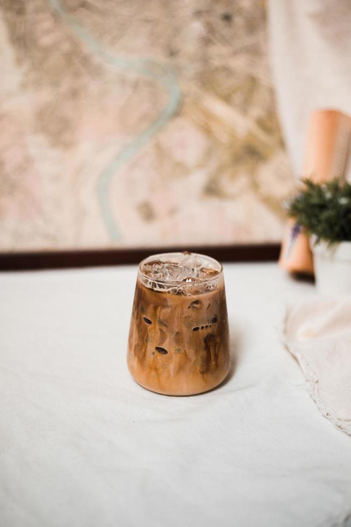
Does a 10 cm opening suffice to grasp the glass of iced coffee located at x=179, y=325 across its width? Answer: Yes.
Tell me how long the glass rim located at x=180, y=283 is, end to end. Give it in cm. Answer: Approx. 6.5 cm.
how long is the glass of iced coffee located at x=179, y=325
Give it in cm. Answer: Approx. 11.0 cm.
